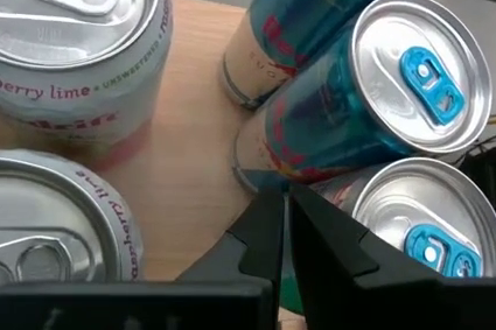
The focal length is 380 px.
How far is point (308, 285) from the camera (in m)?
0.08
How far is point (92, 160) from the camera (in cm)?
18.0
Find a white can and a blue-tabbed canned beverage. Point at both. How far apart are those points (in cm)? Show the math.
White can: pixel (47, 1), depth ≈ 9.4 cm
Blue-tabbed canned beverage: pixel (388, 102), depth ≈ 10.7 cm
Gap across the image ≈ 9.2 cm
Depth gap = 10.7 − 9.4 = 1.3 cm
Total distance = √(gap across the image² + depth gap²) = √(9.2² + 1.3²) = 9.3 cm
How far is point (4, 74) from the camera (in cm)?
9.0
